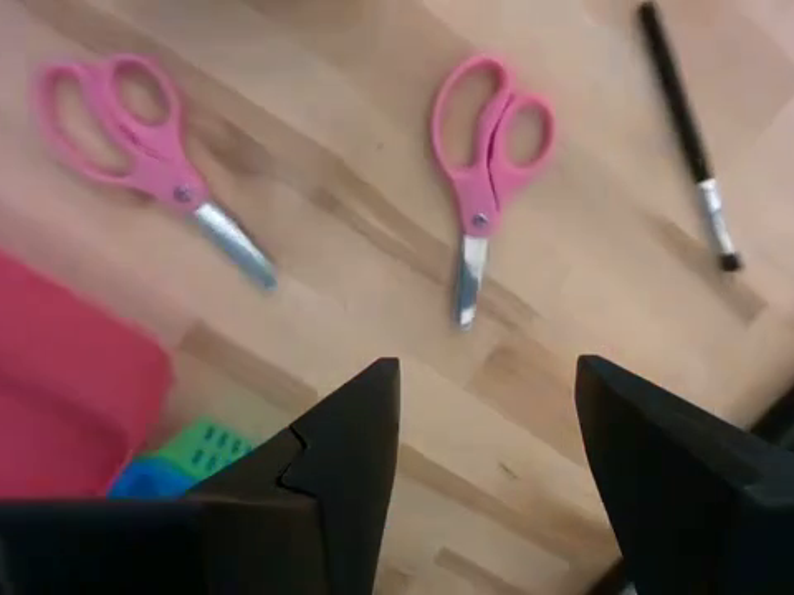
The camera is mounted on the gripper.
**Question:** What translation, sideways and vertical only, points the jaws at the thin dark brush seen at (685,123)? Report lengths in inches. Number only. Use signs: + is right and down.
**Answer:** [+3.9, -1.7]

**Question:** Is the pink tray seen at (20,380) positioned to the left or right of the gripper in this frame?
**Answer:** left

**Question:** would 12 in of forward travel leave the gripper short of the thin dark brush seen at (685,123)
**Answer:** No

**Question:** What's the range from the camera to the pink tray seen at (20,380)? Report lengths in inches. Number only.
**Answer:** 10.2

